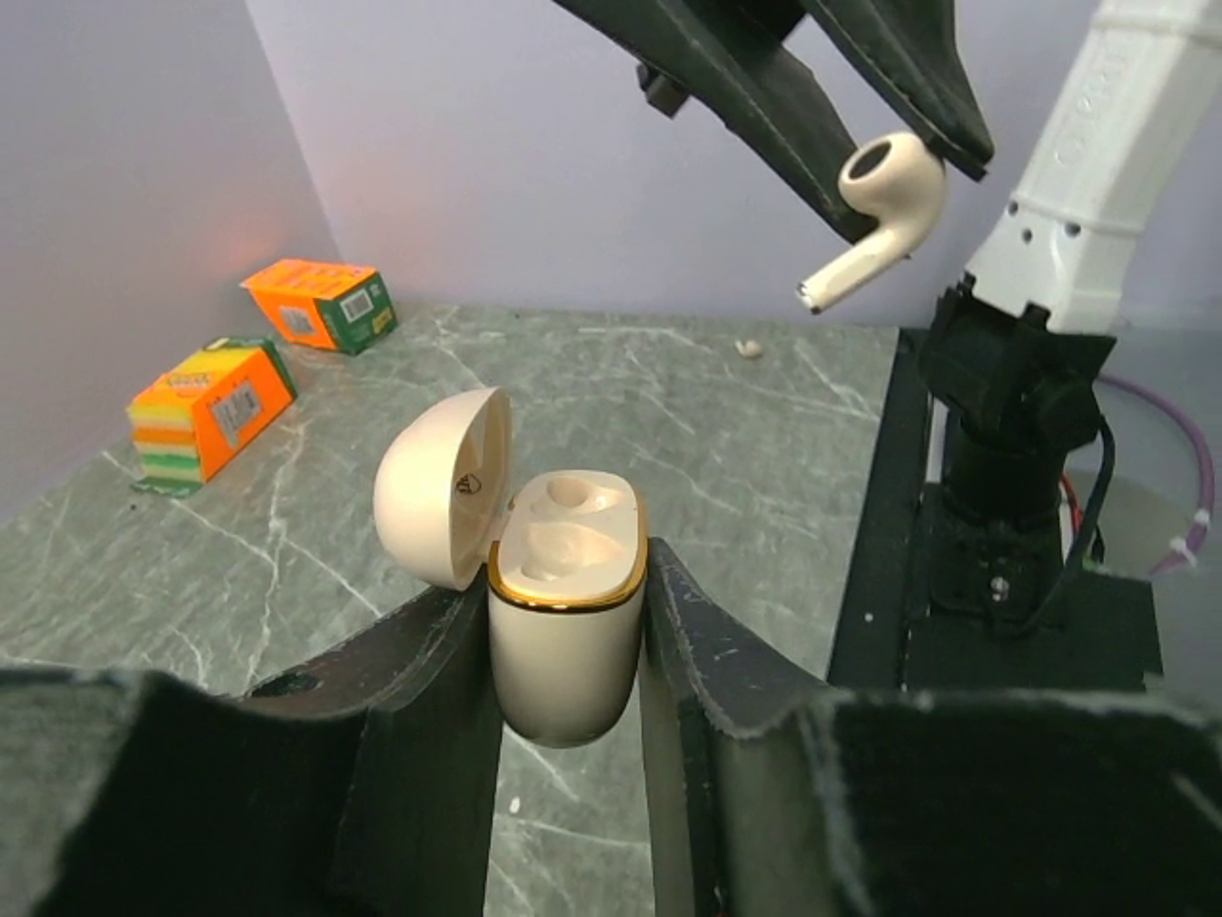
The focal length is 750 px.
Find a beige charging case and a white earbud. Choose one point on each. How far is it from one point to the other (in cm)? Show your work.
Beige charging case: at (562, 553), depth ≈ 11.1 cm
White earbud: at (892, 180), depth ≈ 11.4 cm
Gap in the image plane ≈ 7.6 cm
Depth gap = 11.4 - 11.1 = 0.3 cm
Total distance = sqrt(gap in the image plane^2 + depth gap^2) = sqrt(7.6^2 + 0.3^2) = 7.6 cm
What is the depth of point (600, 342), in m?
0.746
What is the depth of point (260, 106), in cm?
81.8
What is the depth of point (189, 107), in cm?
75.1
